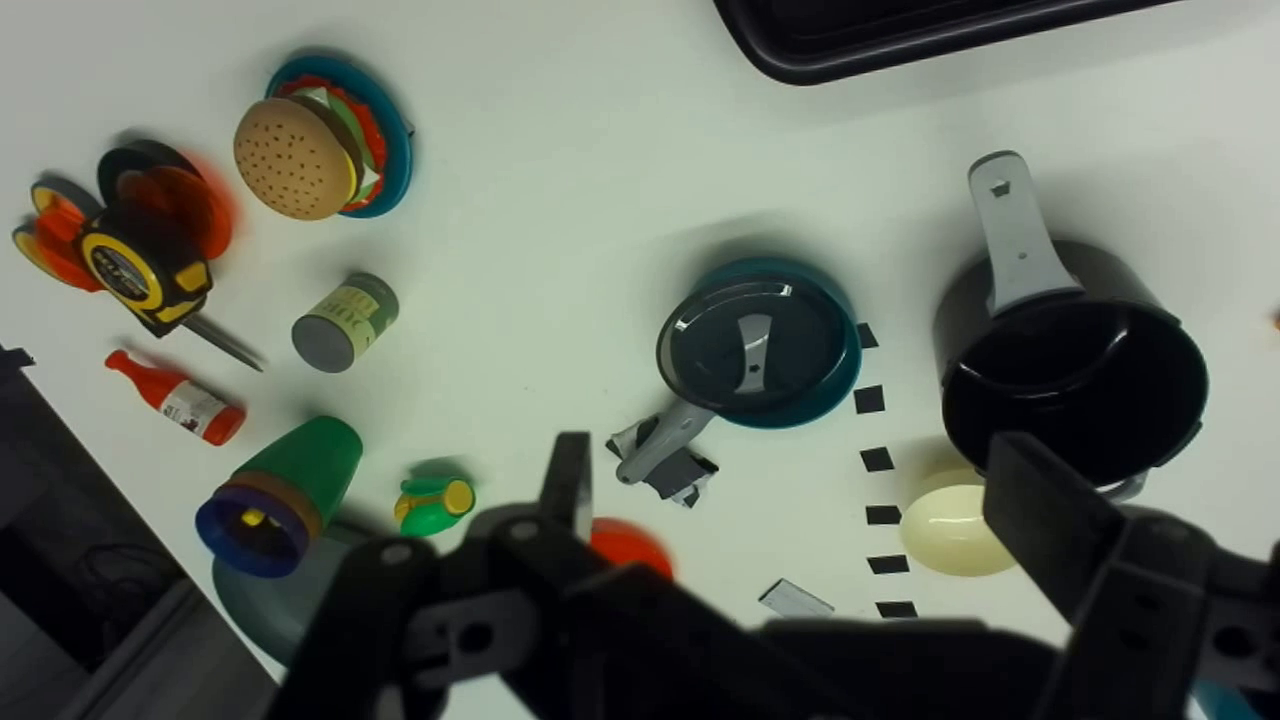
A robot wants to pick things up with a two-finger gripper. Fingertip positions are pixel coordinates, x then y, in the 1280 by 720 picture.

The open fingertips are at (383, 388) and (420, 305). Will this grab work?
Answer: No

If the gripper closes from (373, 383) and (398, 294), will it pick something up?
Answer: No

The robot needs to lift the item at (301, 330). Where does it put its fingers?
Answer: [[309, 287], [383, 353]]

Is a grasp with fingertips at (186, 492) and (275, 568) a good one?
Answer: No

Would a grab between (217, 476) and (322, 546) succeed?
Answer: Yes

